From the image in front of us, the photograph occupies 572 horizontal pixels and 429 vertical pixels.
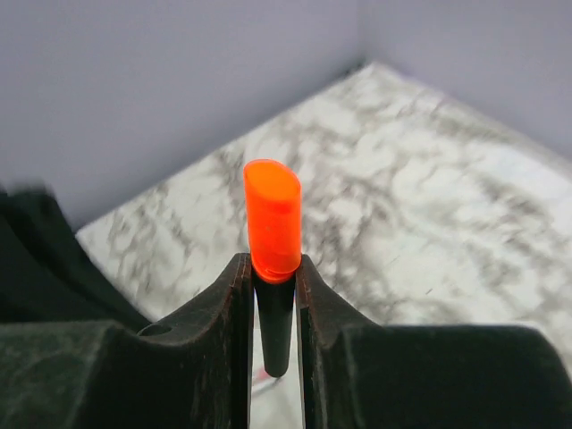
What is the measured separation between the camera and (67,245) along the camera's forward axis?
0.182 metres

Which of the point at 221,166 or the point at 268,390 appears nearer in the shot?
the point at 268,390

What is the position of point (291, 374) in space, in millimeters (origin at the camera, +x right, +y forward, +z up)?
(3, 389, -175)

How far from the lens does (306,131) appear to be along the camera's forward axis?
0.624 meters

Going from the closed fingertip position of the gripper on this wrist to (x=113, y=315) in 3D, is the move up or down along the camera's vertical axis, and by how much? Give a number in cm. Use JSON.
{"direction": "down", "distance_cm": 3.3}

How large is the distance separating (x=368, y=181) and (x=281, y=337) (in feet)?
1.340

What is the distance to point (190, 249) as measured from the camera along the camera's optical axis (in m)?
0.529

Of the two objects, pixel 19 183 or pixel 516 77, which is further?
pixel 19 183

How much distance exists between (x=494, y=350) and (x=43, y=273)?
18.9cm

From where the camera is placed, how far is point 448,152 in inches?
20.41

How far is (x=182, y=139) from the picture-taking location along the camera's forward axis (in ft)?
2.165

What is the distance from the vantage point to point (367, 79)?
26.40 inches

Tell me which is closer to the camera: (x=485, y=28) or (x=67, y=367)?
(x=67, y=367)

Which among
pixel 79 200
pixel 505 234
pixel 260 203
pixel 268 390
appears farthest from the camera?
pixel 79 200

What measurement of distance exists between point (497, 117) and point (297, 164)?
31.3 centimetres

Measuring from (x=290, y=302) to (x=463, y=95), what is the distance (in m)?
0.560

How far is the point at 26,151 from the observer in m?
0.539

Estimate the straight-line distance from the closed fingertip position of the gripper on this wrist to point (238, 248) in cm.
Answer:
36.7

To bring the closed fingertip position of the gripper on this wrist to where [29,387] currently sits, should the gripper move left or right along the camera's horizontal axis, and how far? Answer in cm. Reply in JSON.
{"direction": "left", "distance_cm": 1.7}

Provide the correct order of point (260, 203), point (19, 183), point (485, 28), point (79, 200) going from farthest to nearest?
1. point (79, 200)
2. point (19, 183)
3. point (485, 28)
4. point (260, 203)

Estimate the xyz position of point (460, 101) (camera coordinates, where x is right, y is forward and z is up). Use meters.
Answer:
(0.282, 0.570, 0.190)

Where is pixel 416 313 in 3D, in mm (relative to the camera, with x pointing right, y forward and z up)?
(144, 394, -109)

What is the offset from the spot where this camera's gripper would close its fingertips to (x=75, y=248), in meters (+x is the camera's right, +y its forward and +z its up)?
(-0.108, 0.036, 0.002)

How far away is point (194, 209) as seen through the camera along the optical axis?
0.579 meters

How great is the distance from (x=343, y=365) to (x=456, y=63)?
61.6cm

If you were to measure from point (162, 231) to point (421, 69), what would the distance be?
1.715 feet

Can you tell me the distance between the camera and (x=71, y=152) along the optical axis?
0.573 metres
